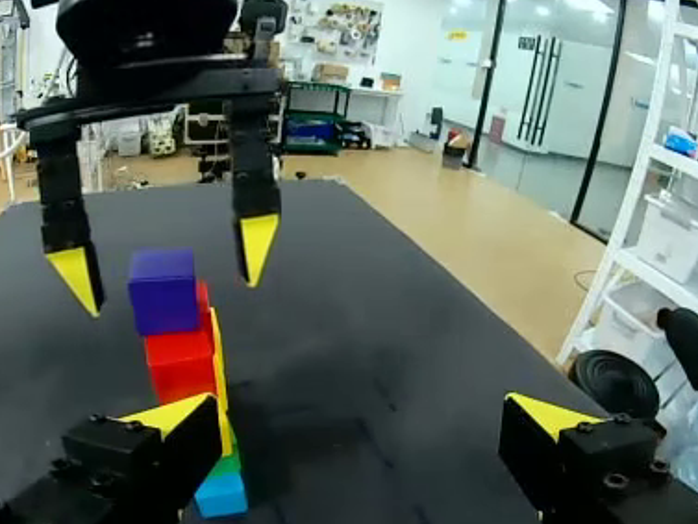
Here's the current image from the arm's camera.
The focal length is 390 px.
**How far do you reckon the spot at pixel x=313, y=480 is from the purple cube at pixel x=163, y=293 (meters)? Reply in plain English.**
Estimated: 0.16 m.

**How far does the camera sit from the purple cube at pixel x=163, y=293 (meters)? Reply in plain English.**
It's 0.16 m away.

**Would the spot at pixel x=350, y=95 be farther from the viewpoint than the spot at pixel x=313, y=480? Yes or no?**
Yes.

**Tell me the distance from the viewpoint to the spot at pixel x=587, y=280. Report lengths in meters. Reply in plain English.**
2.18 m or so.

**Estimate how far from the lens the spot at pixel x=515, y=139 is. Report lengths in meters. Reply in plain English.**
Maybe 3.45 m.

**farther from camera: the spot at pixel x=652, y=121 or the spot at pixel x=502, y=202? Reply in plain English.**
Looks like the spot at pixel x=502, y=202.

